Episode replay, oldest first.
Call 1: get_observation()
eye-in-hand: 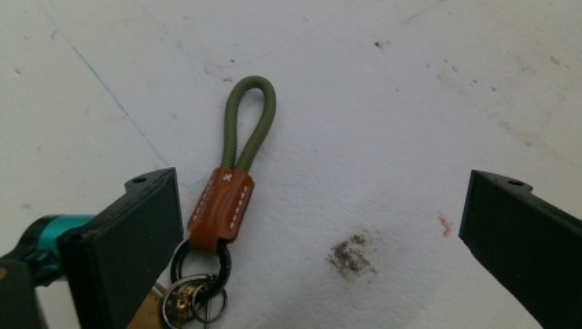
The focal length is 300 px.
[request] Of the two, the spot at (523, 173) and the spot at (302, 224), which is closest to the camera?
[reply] spot at (302, 224)
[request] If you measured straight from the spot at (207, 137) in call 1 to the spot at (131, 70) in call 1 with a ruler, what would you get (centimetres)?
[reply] 7.1
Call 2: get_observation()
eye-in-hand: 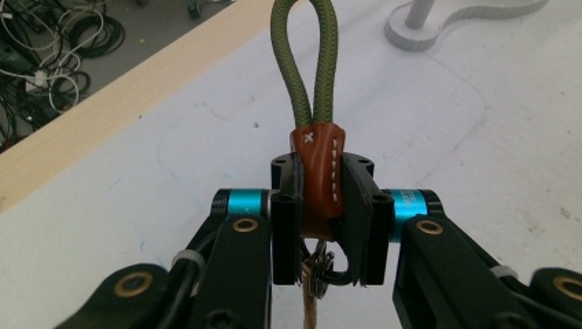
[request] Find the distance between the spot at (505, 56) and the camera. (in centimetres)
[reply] 31.9
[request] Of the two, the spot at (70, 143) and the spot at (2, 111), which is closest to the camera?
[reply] spot at (70, 143)
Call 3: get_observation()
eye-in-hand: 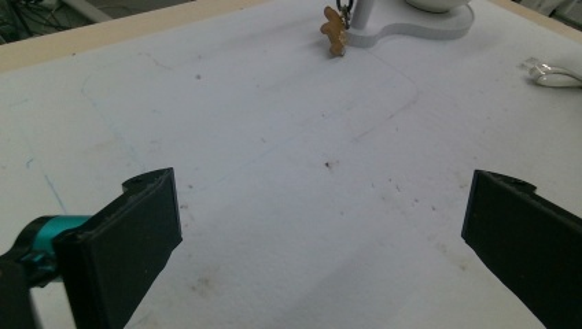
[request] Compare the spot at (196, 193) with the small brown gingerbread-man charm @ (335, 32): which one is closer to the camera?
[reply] spot at (196, 193)
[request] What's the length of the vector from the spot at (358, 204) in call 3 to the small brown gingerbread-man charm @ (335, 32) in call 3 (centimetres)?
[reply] 20.9
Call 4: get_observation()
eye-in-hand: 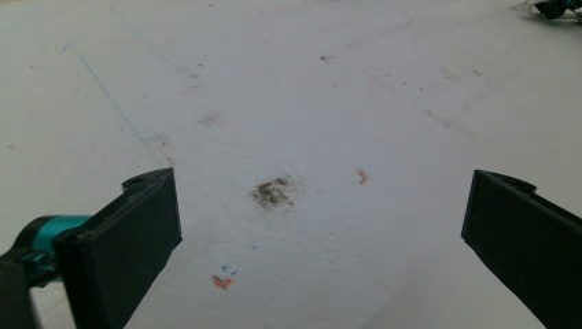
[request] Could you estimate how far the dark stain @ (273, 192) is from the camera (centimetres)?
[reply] 17.0
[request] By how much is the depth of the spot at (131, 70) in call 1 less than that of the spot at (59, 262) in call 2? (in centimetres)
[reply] 7.2
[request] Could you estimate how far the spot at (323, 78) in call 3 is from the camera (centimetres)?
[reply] 31.5
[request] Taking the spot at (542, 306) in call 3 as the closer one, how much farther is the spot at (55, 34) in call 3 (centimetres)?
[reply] 26.8
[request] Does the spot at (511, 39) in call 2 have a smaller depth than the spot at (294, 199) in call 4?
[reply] No
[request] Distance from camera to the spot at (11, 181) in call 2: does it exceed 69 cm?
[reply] No
